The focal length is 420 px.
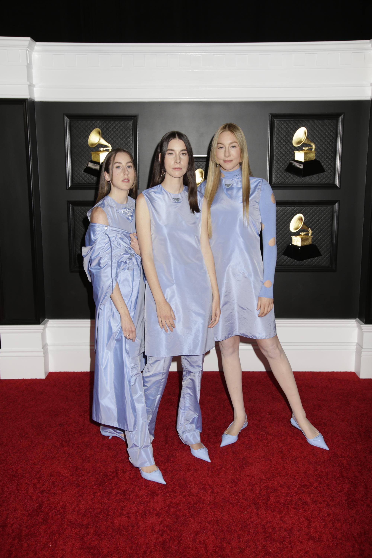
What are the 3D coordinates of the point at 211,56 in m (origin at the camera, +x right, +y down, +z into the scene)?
(0.18, -1.51, 2.88)

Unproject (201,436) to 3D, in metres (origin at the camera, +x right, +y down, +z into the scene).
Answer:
(0.09, 0.88, 2.35)

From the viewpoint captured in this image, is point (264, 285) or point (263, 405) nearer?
point (264, 285)

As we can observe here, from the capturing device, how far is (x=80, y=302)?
3.21 metres

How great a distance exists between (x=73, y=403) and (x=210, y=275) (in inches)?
54.0

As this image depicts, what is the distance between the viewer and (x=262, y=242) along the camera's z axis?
2.70m

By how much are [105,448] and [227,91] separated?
2405mm

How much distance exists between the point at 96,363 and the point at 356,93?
8.16 ft

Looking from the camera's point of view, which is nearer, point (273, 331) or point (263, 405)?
point (273, 331)

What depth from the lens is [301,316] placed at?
3.22 m

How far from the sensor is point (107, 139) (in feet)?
9.77

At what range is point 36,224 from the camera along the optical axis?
9.94ft

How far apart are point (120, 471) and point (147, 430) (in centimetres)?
26

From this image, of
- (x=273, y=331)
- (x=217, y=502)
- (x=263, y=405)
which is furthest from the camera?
(x=263, y=405)

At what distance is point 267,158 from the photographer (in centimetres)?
301

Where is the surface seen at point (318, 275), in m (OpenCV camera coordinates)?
(0.99, -0.03, 3.16)

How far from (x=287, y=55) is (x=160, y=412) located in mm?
2501

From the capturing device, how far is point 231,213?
207 centimetres

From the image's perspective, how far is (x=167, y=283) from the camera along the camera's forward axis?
198 cm

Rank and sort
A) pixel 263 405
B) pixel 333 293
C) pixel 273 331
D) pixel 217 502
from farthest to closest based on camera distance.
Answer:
pixel 333 293 → pixel 263 405 → pixel 273 331 → pixel 217 502

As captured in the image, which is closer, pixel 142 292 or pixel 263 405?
pixel 142 292

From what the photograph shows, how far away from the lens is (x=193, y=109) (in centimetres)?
296

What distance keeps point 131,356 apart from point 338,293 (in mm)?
1859
